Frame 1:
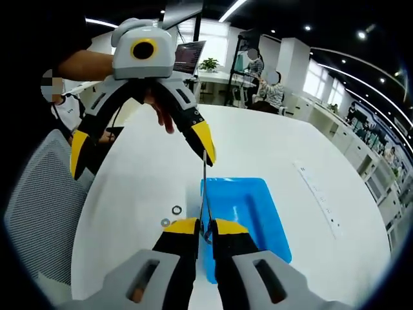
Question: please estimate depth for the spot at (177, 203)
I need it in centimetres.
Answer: Approx. 24.4 cm

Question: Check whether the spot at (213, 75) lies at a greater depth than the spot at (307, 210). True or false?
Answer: True

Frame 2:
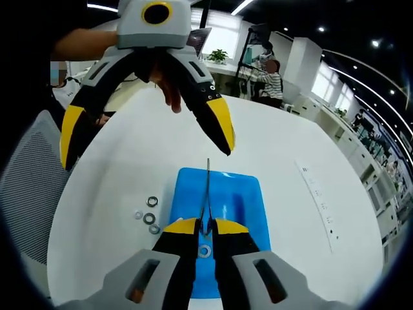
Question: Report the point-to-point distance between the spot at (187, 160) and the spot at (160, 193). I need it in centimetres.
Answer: Approx. 9.4 cm

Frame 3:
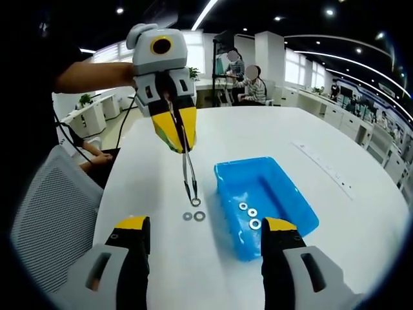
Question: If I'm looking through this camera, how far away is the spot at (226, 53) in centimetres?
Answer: Approx. 149.8 cm

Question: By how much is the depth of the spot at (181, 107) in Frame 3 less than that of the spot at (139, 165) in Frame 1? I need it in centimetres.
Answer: 15.2 cm

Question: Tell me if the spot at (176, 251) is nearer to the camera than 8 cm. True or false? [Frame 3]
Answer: False

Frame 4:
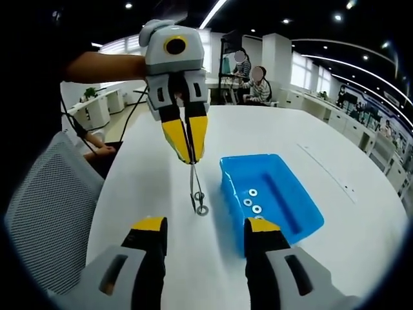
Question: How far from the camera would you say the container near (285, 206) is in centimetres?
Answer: Approx. 20.5 cm

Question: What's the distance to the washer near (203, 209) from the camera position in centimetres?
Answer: Approx. 21.0 cm

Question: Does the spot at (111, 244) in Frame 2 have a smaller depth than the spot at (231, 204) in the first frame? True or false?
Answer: True

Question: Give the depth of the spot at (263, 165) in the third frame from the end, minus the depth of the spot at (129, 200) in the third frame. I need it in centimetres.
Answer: 7.9 cm

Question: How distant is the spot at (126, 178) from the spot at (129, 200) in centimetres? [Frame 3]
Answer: Approx. 7.3 cm

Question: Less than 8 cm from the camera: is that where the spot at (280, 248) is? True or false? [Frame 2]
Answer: False

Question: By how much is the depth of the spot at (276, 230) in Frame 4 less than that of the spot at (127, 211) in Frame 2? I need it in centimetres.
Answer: 9.9 cm

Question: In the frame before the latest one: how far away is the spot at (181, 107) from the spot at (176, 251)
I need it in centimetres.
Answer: Approx. 19.5 cm

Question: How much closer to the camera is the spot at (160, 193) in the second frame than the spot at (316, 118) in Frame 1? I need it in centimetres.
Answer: 195.9 cm

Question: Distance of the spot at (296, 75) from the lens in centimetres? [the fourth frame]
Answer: Approx. 345.6 cm

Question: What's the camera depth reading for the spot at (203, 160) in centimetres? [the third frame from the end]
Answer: Approx. 29.0 cm

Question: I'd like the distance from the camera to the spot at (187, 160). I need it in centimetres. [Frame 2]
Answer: Approx. 28.0 cm

